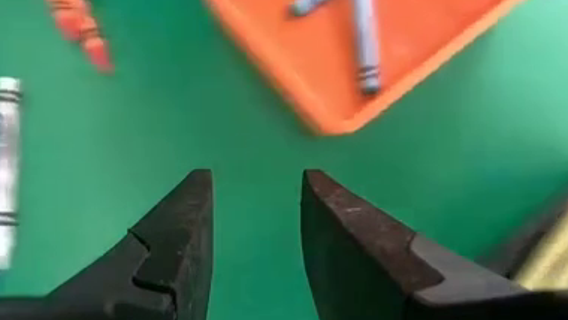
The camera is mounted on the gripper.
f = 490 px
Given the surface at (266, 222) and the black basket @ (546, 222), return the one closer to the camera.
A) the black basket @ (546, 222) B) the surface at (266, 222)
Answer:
A
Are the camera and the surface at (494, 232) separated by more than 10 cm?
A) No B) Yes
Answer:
B
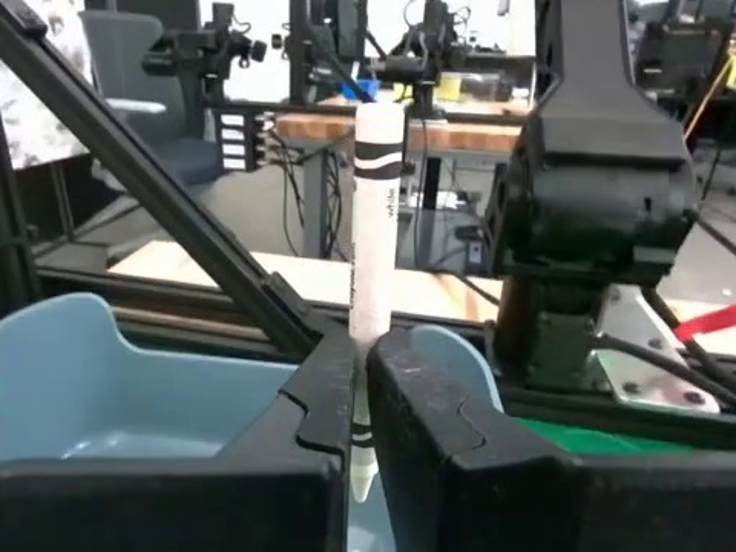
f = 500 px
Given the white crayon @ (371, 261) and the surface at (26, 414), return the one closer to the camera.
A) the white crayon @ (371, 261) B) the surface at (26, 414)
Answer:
A
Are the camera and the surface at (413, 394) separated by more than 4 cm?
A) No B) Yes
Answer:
B
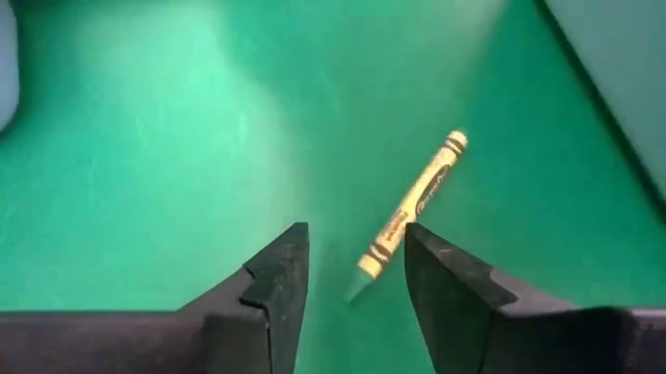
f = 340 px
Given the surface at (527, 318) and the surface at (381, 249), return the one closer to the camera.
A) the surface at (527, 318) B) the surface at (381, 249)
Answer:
A
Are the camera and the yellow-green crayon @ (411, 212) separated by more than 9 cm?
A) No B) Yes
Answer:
B
